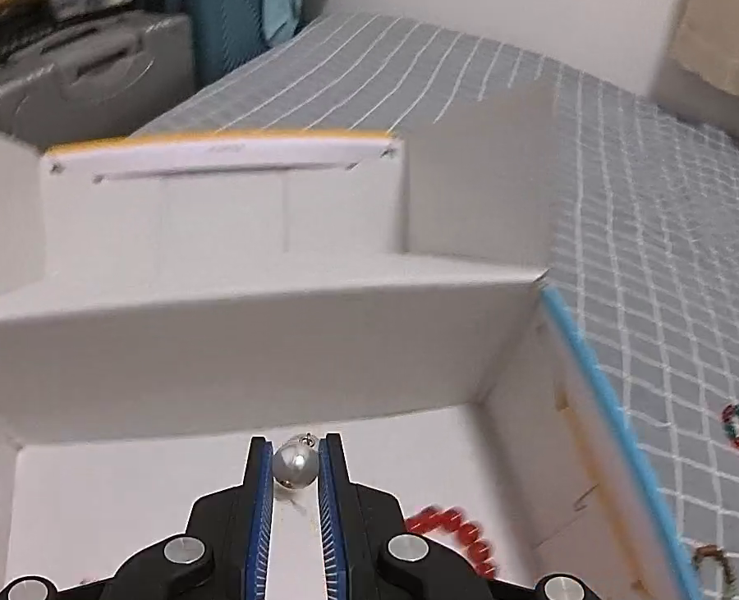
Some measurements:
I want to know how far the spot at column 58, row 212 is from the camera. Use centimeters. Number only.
38.9

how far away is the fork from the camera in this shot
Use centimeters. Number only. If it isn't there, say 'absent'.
absent

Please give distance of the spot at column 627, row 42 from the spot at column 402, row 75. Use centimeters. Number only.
59.8

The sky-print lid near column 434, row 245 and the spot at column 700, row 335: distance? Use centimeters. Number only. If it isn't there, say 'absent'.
absent

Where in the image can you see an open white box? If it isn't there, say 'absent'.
column 215, row 355

